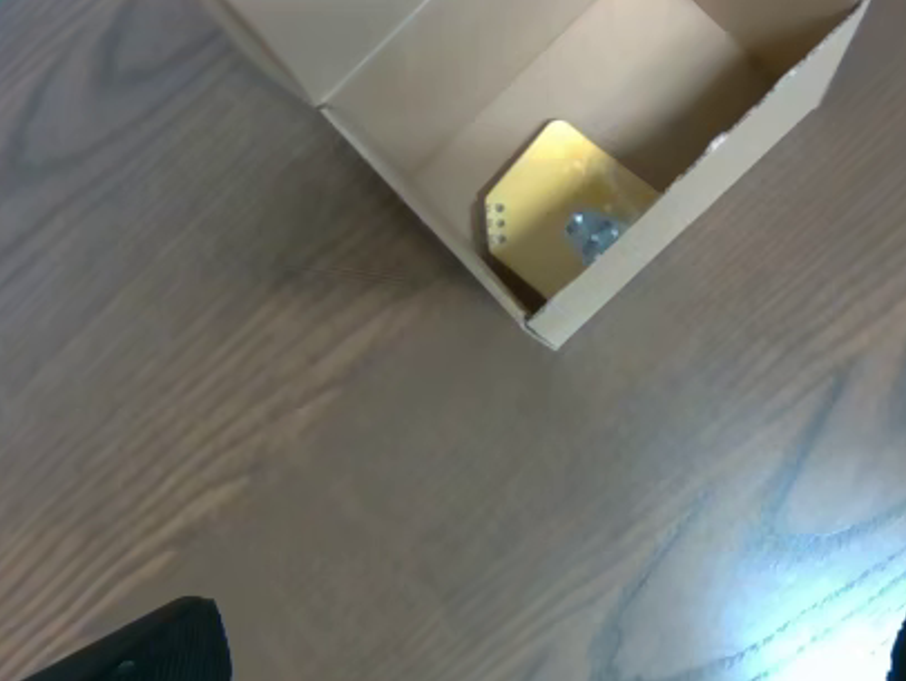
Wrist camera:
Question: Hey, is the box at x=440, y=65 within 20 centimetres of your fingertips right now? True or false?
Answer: False.

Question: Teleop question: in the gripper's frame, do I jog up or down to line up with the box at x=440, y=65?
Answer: Up.

